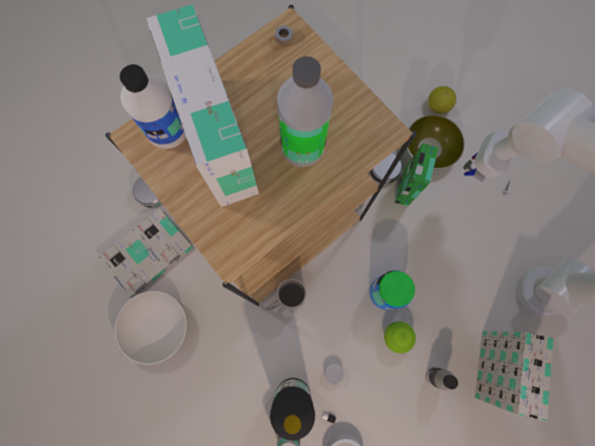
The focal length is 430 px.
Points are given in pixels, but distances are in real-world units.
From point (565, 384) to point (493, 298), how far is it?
26.2 centimetres

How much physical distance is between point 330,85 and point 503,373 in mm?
729

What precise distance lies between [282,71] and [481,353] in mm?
843

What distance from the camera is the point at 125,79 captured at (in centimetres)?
50.3

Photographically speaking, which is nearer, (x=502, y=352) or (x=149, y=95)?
(x=149, y=95)

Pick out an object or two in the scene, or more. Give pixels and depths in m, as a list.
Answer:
- mug [289, 295]: 1.105 m
- bowl [439, 137]: 1.210 m
- nut [281, 32]: 0.676 m
- bottle [304, 113]: 0.486 m

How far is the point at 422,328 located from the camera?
1.092 meters

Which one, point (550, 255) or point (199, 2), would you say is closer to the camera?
point (550, 255)

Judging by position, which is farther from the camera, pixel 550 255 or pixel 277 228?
pixel 550 255

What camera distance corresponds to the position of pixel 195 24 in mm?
498

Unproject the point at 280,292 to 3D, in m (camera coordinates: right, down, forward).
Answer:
(-0.044, 0.179, 1.107)

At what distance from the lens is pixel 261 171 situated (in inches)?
24.74

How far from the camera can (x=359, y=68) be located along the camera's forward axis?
1267mm

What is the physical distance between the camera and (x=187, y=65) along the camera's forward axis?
48.5cm

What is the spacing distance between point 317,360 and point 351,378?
9.4 cm

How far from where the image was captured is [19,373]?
1.059m

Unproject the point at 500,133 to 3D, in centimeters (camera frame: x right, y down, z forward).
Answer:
(42.8, -18.9, 90.3)

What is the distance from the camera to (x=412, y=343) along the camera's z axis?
3.355 ft
